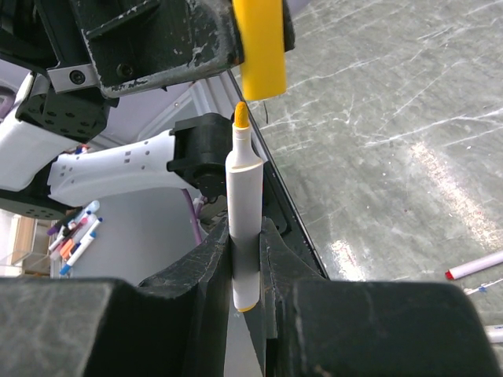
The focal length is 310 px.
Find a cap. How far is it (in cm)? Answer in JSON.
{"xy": [261, 47], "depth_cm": 7.6}
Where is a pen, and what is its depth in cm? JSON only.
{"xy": [244, 197], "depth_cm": 10.7}
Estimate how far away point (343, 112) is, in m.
0.430
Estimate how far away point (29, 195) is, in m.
0.391
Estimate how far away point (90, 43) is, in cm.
11.7
